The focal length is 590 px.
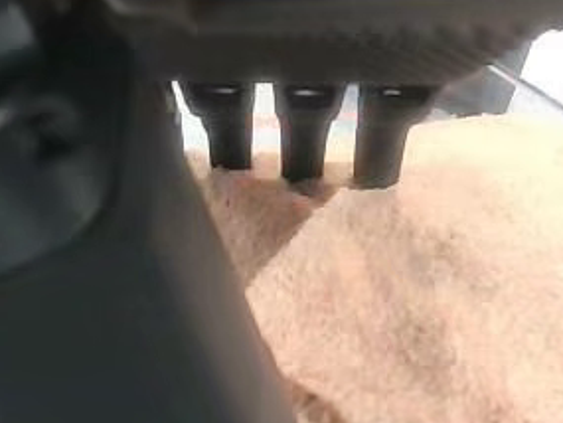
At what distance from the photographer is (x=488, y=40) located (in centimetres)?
6.8

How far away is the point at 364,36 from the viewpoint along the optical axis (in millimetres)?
67

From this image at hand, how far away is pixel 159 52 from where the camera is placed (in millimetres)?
64

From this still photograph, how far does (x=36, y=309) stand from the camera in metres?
0.053

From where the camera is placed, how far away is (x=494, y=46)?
0.070m

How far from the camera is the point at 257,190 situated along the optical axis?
14.8cm

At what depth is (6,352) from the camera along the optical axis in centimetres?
5.3

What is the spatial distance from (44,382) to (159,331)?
0.012 meters

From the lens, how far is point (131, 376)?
57 millimetres

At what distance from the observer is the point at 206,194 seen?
14.6 cm

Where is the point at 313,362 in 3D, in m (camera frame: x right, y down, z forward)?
(0.006, 0.031, 0.122)

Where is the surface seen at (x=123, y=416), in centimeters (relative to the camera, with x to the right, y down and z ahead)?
(-1.6, 2.0, 5.8)

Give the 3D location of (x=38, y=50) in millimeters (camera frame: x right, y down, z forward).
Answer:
(-21, -14, 51)
